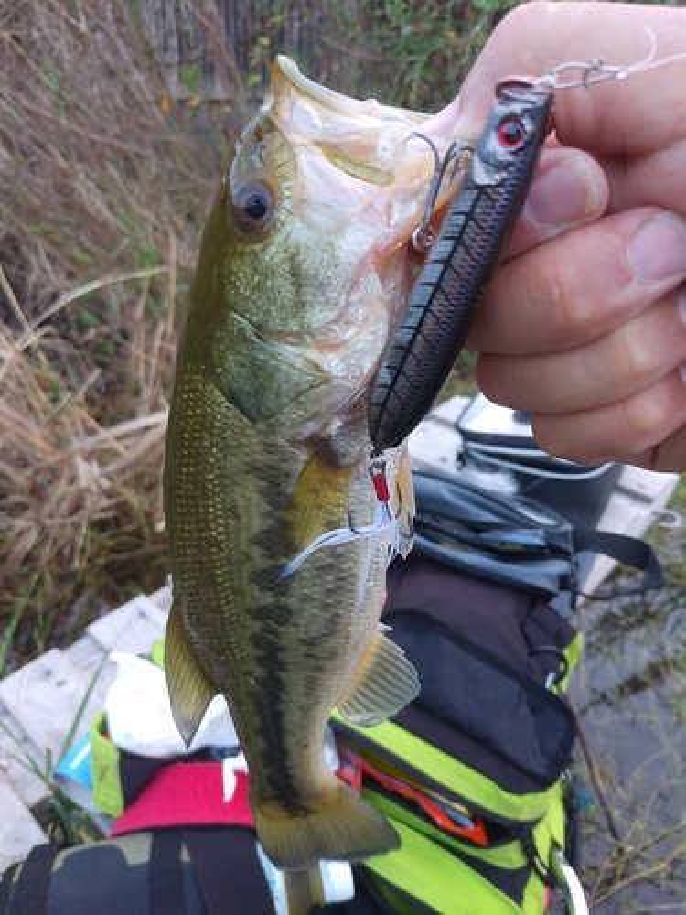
A ruler laid along the fish would read about 185 mm.
A ruler laid along the black topwater lure near (461, 262) would read about 73 mm.
The black topwater lure near (461, 262) is at a depth of 174 mm.
Along the camera's viewing axis, the fish is 220 mm out.
The estimated width of the fish is 56 mm.
